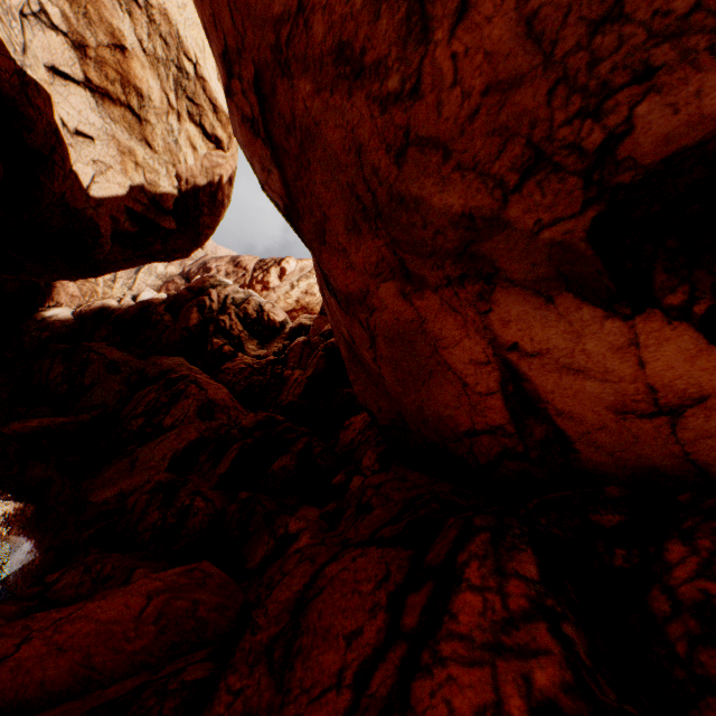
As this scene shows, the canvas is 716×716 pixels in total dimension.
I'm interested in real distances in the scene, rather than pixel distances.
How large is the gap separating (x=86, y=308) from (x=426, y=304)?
40345mm

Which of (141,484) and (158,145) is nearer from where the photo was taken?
(141,484)

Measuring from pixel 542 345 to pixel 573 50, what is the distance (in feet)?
12.7

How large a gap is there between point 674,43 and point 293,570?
351 inches

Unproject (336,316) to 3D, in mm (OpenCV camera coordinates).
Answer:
(-706, -1359, 11594)

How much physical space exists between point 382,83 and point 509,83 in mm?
1679

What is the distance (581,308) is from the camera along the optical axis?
5.31 m

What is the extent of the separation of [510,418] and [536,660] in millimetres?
4665

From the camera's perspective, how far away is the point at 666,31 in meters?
3.29

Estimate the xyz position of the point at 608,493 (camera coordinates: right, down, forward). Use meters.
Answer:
(3.76, 2.04, 5.38)

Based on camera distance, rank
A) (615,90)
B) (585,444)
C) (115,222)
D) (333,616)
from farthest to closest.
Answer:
(115,222), (585,444), (333,616), (615,90)

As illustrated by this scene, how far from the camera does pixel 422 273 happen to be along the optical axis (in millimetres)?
6898

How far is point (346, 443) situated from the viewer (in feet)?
63.1

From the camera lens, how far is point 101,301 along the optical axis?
120 ft

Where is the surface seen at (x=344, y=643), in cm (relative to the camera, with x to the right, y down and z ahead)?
(-18, 371, 465)

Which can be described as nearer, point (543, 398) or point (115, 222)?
point (543, 398)

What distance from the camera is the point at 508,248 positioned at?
5258mm

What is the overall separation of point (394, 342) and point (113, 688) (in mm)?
8468

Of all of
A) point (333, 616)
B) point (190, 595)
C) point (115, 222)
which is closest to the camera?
point (333, 616)

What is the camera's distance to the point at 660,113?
138 inches

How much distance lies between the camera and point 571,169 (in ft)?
13.9

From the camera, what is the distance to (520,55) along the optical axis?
407 centimetres
